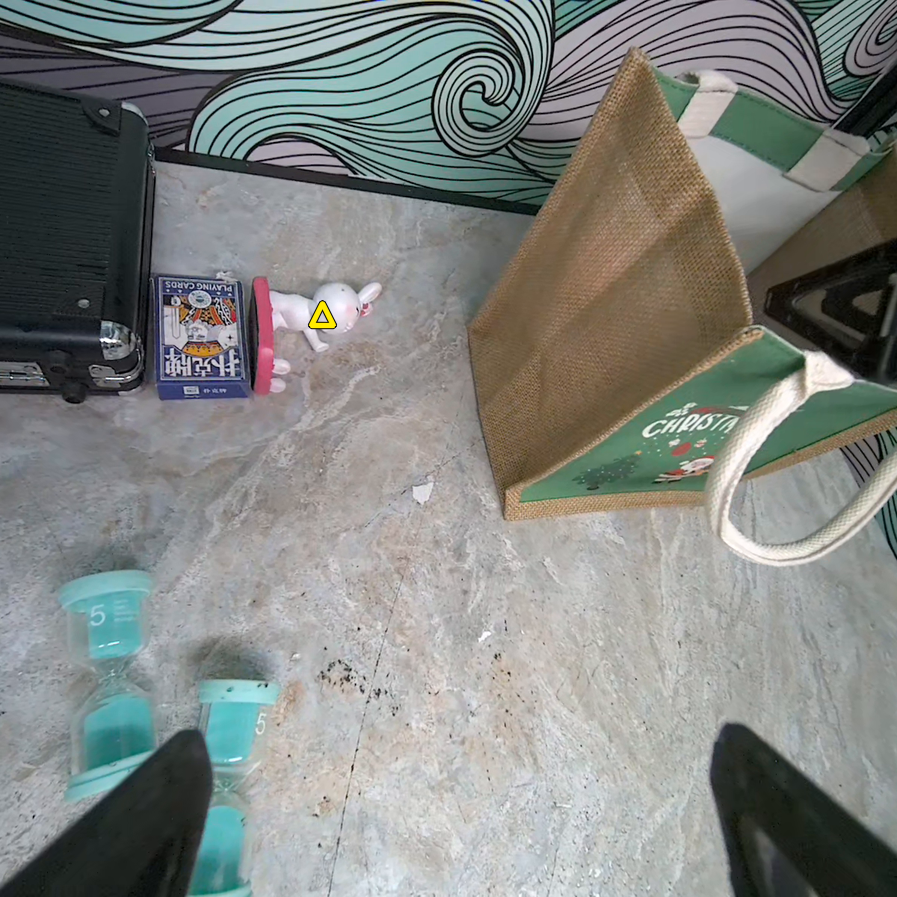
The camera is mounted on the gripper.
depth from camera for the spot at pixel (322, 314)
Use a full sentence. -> Along the camera's viewing axis, the spot at pixel (322, 314) is 38.9 centimeters out.
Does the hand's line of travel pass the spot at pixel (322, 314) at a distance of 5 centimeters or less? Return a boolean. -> False
